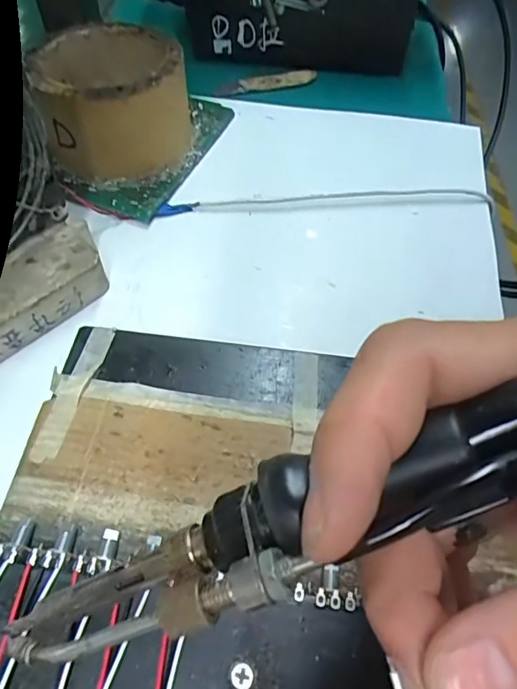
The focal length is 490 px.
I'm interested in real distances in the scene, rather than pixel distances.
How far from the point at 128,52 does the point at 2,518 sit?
0.962 feet

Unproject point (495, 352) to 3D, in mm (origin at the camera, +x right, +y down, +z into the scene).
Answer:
(51, 2, 107)

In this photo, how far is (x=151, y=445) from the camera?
214 mm

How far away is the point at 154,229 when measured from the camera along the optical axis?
12.14 inches

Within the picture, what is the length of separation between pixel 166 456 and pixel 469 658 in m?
0.143

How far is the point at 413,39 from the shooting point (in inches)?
16.96

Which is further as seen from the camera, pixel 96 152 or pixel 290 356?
pixel 96 152

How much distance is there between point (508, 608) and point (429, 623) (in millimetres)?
16

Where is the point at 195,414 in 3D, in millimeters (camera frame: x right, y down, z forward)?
(-28, 31, 222)

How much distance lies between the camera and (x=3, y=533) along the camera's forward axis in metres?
0.193

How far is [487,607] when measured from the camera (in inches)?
3.84

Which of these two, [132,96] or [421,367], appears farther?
[132,96]

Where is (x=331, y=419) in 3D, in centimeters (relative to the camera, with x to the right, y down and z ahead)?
(1.4, 1.5, 9.8)

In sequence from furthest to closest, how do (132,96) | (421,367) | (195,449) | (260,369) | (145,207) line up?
1. (145,207)
2. (132,96)
3. (260,369)
4. (195,449)
5. (421,367)

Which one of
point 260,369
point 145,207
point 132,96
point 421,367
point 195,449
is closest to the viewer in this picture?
point 421,367

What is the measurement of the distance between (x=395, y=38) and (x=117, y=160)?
0.900ft

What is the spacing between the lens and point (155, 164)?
1.048ft

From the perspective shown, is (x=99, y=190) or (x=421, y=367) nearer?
(x=421, y=367)

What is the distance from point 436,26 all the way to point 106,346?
461 millimetres

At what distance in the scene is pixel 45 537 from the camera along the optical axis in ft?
0.633

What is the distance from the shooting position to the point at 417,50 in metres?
0.434

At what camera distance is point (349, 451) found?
3.66 inches

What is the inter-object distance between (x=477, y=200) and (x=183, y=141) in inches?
7.89
